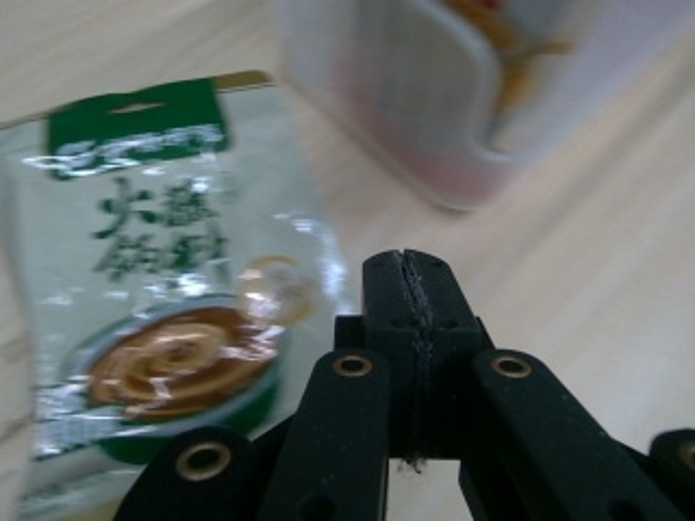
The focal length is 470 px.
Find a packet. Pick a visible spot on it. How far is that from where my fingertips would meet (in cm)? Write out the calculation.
Where the fingertips would meet: at (400, 292), depth ≈ 11.4 cm
Packet: at (166, 239), depth ≈ 18.0 cm
Ahead = object depth - fingertip depth = 18.0 - 11.4 = 6.6 cm
Right of the fingertips ≈ -8.4 cm
Down from the fingertips ≈ -1.6 cm
Distance = √(ahead² + right² + down²) = √(6.6² + (-8.4)² + (-1.6)²) = 10.8 cm
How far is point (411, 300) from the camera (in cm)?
9.2
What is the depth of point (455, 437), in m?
0.082
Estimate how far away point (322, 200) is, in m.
0.206
